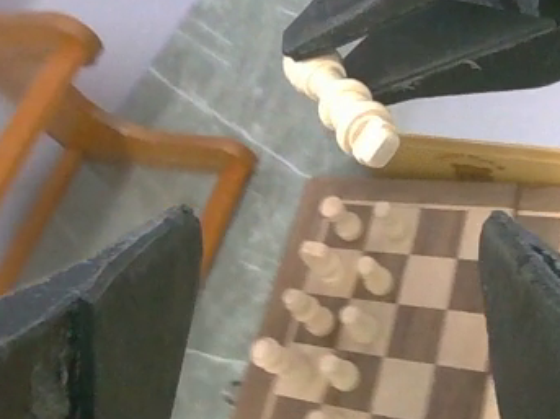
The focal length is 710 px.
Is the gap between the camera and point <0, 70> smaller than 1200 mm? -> yes
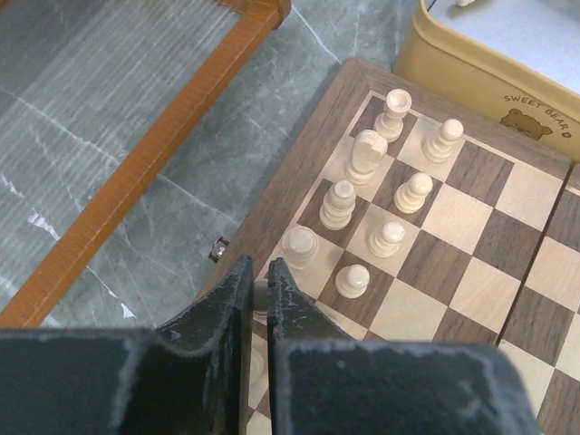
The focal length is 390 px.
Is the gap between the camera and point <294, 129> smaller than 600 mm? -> yes
